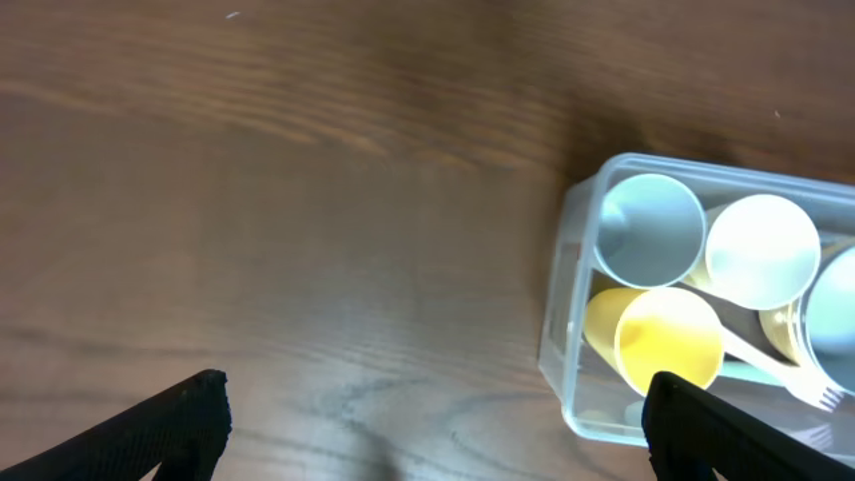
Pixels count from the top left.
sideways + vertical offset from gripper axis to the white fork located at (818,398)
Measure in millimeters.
Right by 334 mm / down by 213 mm.
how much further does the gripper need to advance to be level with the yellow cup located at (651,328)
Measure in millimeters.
~190 mm.
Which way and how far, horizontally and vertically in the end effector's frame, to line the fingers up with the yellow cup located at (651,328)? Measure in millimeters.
Right by 165 mm / down by 128 mm.
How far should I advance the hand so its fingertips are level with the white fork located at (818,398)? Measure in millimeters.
~203 mm.
